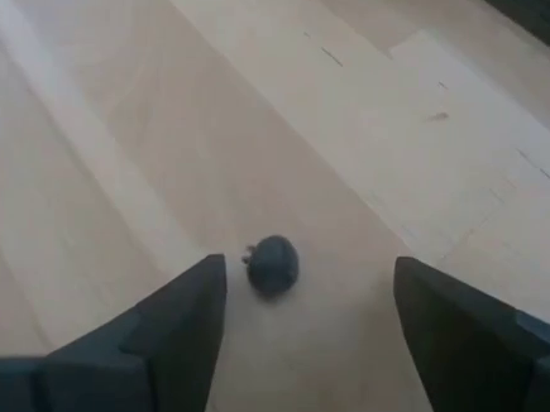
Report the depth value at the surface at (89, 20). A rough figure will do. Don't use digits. One hundred fifty-eight millimetres
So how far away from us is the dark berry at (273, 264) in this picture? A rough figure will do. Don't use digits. One hundred fourteen millimetres
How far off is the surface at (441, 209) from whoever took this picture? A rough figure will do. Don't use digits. One hundred twenty-six millimetres
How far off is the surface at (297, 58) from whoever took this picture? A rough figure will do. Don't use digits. One hundred fifty-two millimetres
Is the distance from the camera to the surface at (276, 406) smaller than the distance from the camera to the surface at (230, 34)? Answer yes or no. Yes
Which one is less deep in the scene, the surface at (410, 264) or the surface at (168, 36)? The surface at (410, 264)
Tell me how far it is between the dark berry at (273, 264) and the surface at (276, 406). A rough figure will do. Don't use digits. Thirty-six millimetres
